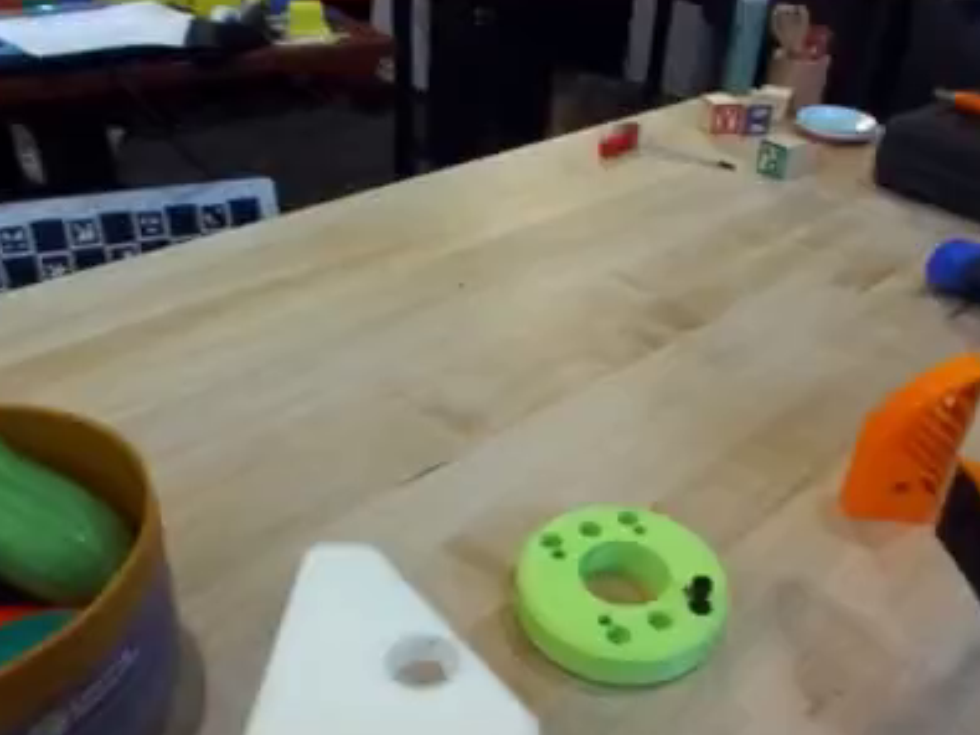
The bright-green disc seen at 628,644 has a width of 0.086 meters.
